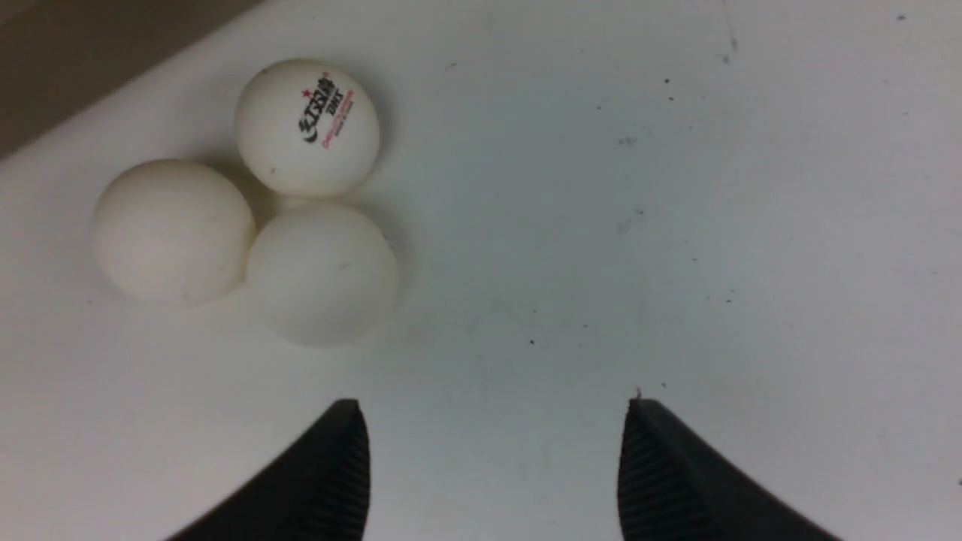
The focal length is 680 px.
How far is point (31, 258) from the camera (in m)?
0.200
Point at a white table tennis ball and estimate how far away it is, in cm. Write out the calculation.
Position in the image: (305, 119)
Edge pixels: (235, 128), (379, 128)
Size in the image = 379 - 235 = 144 px
Real size: about 4.0 cm
Distance from the camera = focal length * real size / size in the image = 680 * 4.0 / 144 = 18.9 cm
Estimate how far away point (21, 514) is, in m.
0.182
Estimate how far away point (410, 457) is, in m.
0.200
